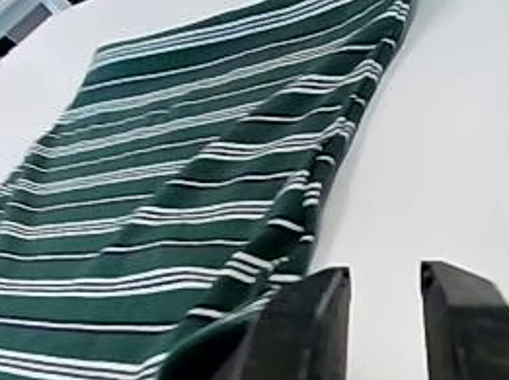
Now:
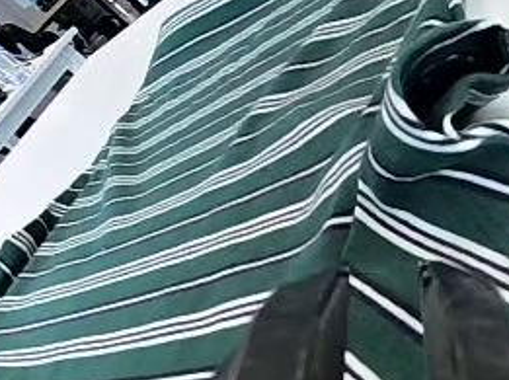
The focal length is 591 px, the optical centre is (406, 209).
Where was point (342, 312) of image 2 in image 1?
on the gripper
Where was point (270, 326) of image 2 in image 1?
on the gripper
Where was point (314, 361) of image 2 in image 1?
on the gripper
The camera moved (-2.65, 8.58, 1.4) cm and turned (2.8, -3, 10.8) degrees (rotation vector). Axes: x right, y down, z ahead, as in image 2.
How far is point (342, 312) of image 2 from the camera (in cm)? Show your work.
Same point in image 1: it moves with the camera, so can't triangulate
Depth ≈ 8.9 cm
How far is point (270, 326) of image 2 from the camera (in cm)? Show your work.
Same point in image 1: it moves with the camera, so can't triangulate
Depth ≈ 7.7 cm
